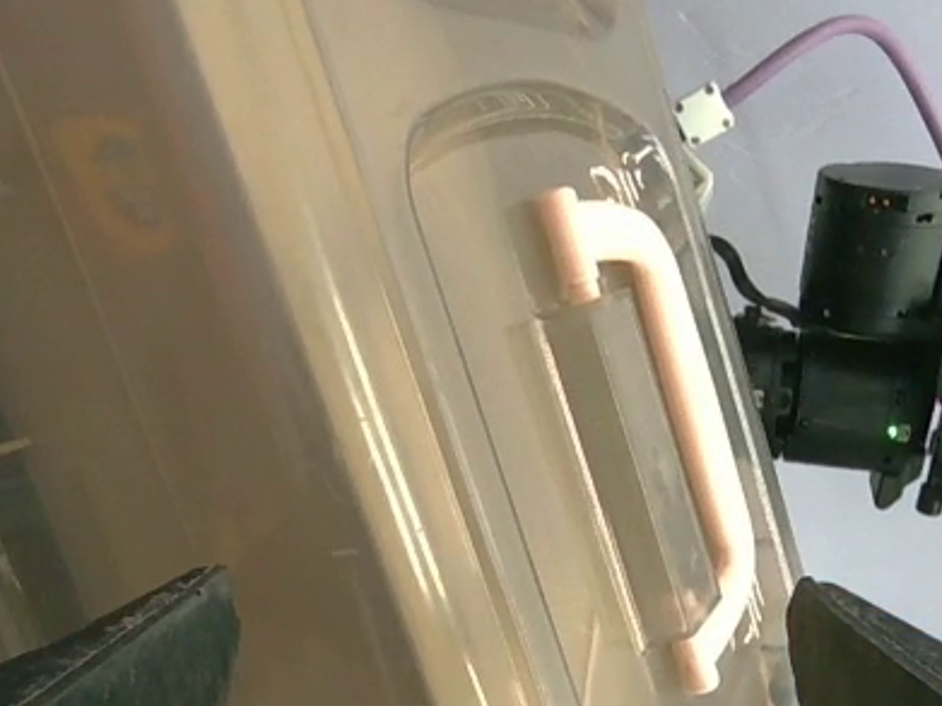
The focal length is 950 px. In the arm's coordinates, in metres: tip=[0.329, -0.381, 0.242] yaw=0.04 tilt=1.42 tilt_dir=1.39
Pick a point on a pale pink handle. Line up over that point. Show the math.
Pale pink handle: at (586, 232)
Going straight down, the gripper lands at: (433, 607)
Error right in the image ≈ 0.034 m
Error up in the image ≈ 0.096 m
Image right, in the arm's axes = (cos(yaw), sin(yaw)) = (cos(0.04), sin(0.04)) = (0.999, 0.040)
Image up, in the arm's axes = (-sin(yaw), cos(yaw)) = (-0.040, 0.999)
Move = error right * image right + error up * image up = 0.034 * (0.999, 0.040) + 0.096 * (-0.040, 0.999) = (0.030, 0.097) m
Target = tip + move = (0.329, -0.381) + (0.030, 0.097) = (0.359, -0.284) m
Distance to move = sqrt(0.030^2 + 0.097^2) = 0.102 m
Already lined up (within 0.02 m)? 0.102 >= 0.02, so no
